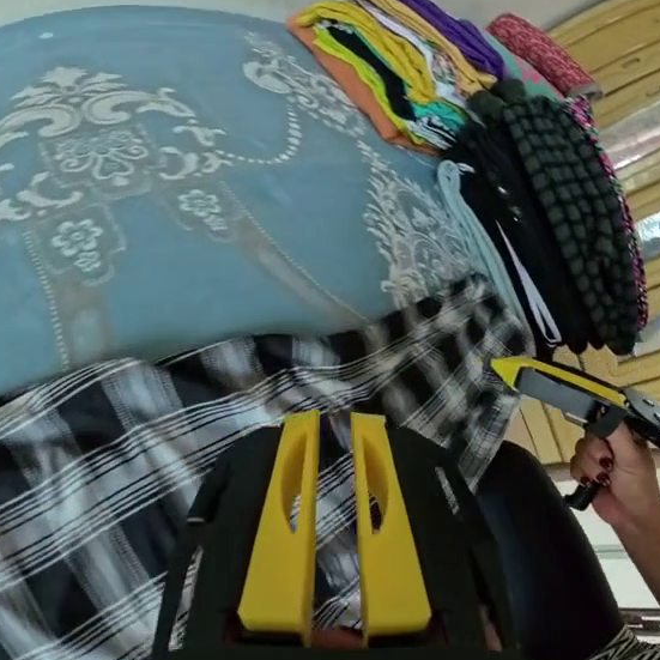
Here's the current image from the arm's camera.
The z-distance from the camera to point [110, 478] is 0.174 meters.
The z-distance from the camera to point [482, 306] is 0.520 meters.
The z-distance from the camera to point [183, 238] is 0.298 meters.
